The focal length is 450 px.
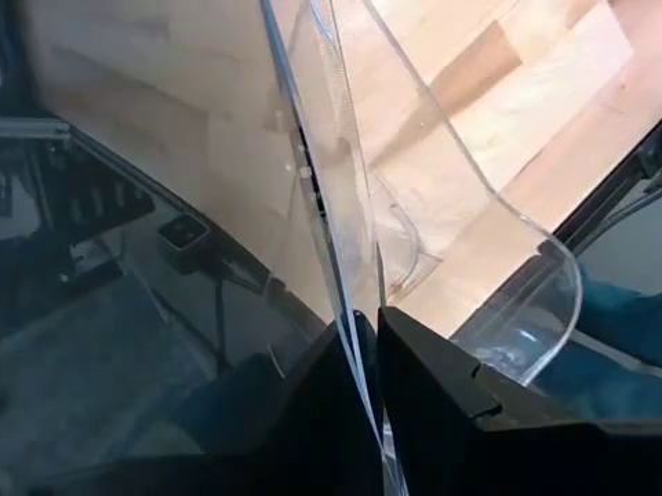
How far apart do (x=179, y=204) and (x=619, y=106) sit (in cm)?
29.3

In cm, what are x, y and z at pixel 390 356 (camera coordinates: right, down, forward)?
(1.2, 2.2, 8.9)

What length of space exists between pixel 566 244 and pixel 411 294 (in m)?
0.118

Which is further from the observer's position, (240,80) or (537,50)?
(537,50)

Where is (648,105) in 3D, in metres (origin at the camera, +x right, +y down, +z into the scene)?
(0.219, -0.098, 0.314)

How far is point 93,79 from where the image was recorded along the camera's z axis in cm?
20.9

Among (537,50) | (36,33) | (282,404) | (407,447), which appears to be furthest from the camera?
(537,50)

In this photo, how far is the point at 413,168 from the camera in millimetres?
267

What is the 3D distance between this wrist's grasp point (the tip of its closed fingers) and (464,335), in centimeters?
21.1

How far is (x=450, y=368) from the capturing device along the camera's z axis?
74 mm

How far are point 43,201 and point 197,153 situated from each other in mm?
80

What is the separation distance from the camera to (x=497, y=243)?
296mm

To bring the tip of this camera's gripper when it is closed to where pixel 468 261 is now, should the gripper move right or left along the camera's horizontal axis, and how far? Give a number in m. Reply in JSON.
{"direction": "right", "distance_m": 0.083}

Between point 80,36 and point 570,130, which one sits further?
point 570,130

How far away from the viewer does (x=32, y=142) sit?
20.9cm

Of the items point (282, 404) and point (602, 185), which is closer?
point (282, 404)

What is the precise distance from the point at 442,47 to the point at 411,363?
0.231 metres

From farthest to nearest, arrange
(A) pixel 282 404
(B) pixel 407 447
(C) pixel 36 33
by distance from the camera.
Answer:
(C) pixel 36 33 > (B) pixel 407 447 > (A) pixel 282 404

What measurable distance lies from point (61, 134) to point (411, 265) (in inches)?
8.05

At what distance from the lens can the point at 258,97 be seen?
23.0 centimetres

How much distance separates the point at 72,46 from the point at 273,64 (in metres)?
0.095

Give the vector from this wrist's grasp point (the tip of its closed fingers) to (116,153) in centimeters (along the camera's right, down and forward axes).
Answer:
(-11.3, -6.7, 10.9)

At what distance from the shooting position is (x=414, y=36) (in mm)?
253

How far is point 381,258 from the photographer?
0.271m

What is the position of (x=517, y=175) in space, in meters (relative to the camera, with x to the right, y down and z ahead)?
(0.120, -0.047, 0.292)

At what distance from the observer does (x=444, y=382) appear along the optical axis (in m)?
0.069

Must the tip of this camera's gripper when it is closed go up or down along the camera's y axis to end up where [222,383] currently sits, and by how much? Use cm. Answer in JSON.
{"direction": "down", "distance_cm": 5.9}
